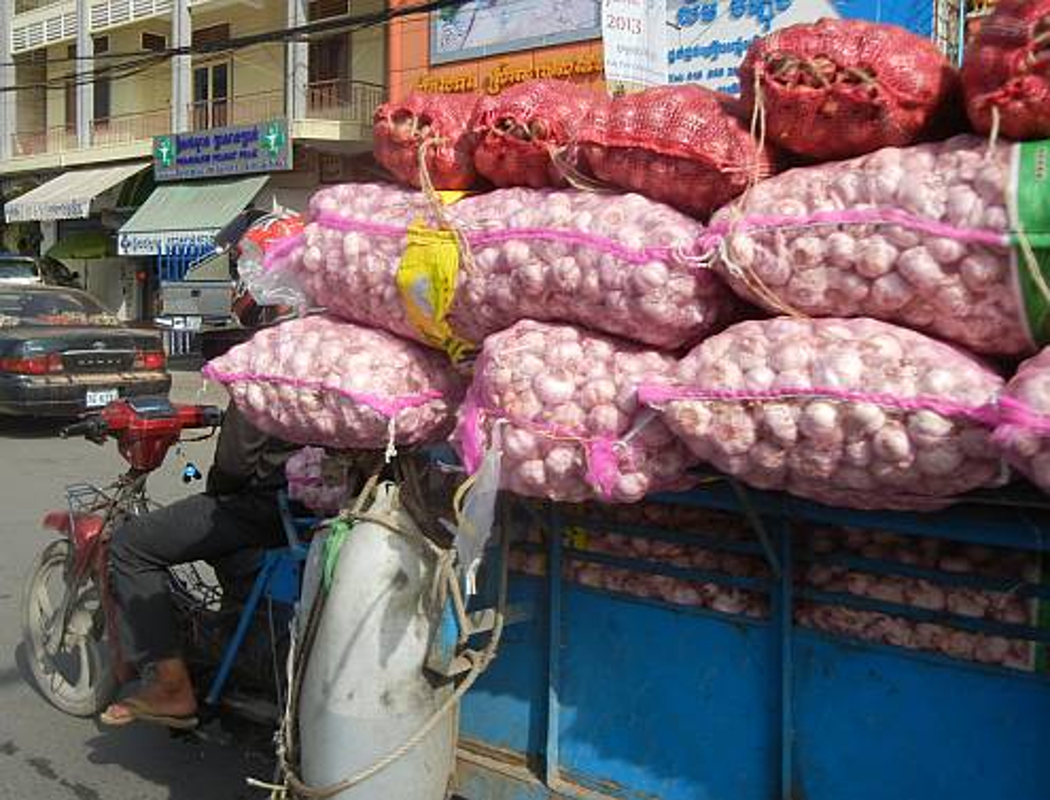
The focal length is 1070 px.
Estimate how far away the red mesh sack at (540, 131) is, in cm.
245.9
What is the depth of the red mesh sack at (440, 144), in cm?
264.6
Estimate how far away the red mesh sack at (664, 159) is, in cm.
221.3
